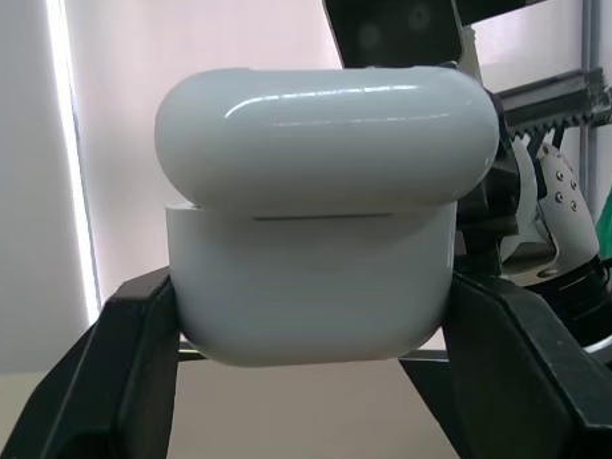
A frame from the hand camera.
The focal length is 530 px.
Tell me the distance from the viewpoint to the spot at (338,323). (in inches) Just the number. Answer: 3.6
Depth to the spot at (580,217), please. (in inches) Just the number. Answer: 11.4
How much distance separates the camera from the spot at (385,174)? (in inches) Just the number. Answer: 3.0
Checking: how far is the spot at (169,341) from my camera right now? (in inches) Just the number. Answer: 3.5
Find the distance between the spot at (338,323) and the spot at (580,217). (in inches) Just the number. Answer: 9.6
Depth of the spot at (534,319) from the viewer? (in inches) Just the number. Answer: 2.9
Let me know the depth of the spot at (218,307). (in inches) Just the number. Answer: 3.5
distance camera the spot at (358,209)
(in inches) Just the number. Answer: 3.2
